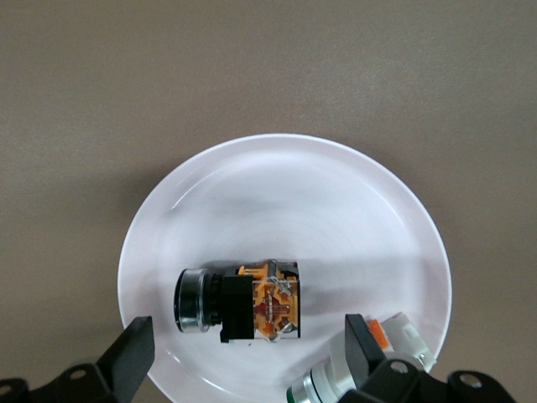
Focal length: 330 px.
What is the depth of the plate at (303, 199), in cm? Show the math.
Physical span ≈ 18.1 cm
Edge pixels: (121, 312), (430, 218)
Span in pixels = sqrt((430 - 121)^2 + (312 - 218)^2) = 323 px
Depth = focal length * physical span / span in pixels = 330 * 18.1 / 323 = 18.5 cm
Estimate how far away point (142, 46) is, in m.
0.178
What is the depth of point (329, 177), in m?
0.179
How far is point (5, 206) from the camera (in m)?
0.199
